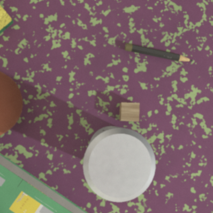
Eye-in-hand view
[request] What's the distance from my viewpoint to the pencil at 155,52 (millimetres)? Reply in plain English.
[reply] Looks like 317 mm.
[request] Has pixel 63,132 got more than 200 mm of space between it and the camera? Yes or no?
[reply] Yes.
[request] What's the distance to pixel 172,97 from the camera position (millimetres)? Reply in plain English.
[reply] Depth: 323 mm.
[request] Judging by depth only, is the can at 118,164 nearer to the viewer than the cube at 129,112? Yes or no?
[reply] Yes.
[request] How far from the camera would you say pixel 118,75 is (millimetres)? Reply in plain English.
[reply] It's roughly 322 mm from the lens.
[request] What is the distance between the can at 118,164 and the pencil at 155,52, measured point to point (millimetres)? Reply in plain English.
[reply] I'd say 180 mm.
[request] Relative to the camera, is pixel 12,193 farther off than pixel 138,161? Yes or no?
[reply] Yes.
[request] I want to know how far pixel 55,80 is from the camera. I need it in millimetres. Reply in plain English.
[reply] The depth is 319 mm.
